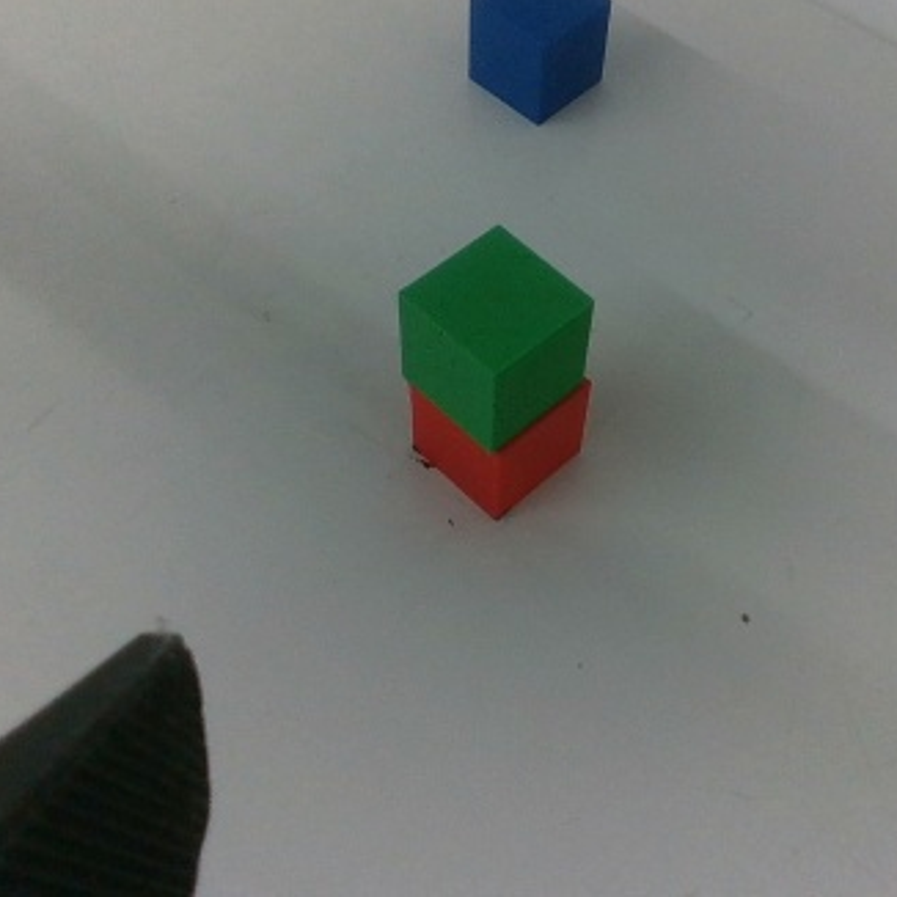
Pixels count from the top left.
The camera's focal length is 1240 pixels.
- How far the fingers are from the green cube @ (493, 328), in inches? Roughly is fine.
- 12 inches
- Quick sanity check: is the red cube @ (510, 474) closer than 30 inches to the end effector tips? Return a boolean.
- true
